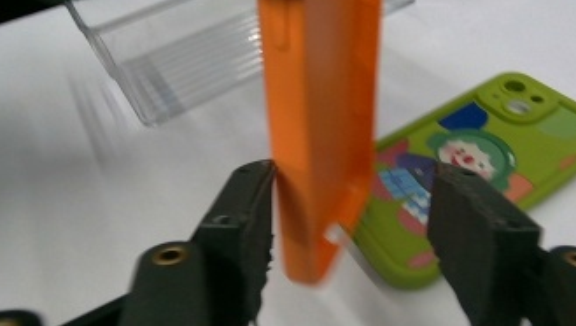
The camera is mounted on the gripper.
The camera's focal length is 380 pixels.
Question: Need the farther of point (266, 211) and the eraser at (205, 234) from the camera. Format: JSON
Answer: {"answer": null}

Question: Checking: how far is the green phone case at (506, 151) from my camera right now? (Unit: cm) Format: JSON
Answer: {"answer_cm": 19.2}

Question: Need to know if point (34, 193) is further from the camera than point (540, 132). Format: JSON
Answer: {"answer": true}

